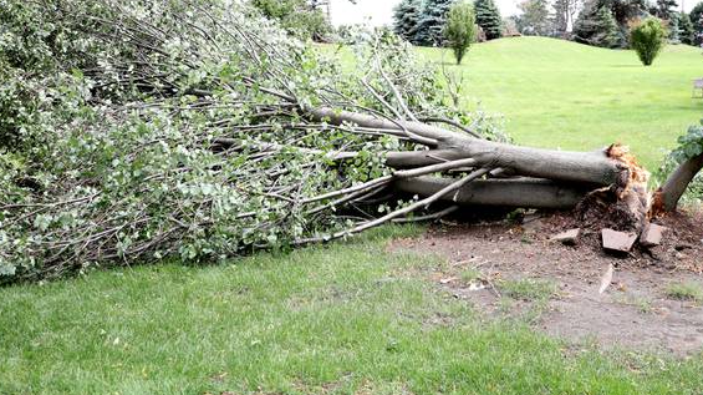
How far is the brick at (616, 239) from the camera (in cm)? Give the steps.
Edge pixels: (600, 234), (636, 239)
Real span ≈ 28.4 cm
Span in the image = sqrt((636 - 600)^2 + (239 - 234)^2) = 36 px
Focal length ≈ 670 px
Depth = focal length * real span / span in the image = 670 * 28.4 / 36 = 528.6 cm
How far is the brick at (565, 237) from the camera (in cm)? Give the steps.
Edge pixels: (550, 237), (579, 237)
Real span ≈ 23.3 cm
Span in the image = 579 - 550 = 29 px
Depth = focal length * real span / span in the image = 670 * 23.3 / 29 = 538.3 cm
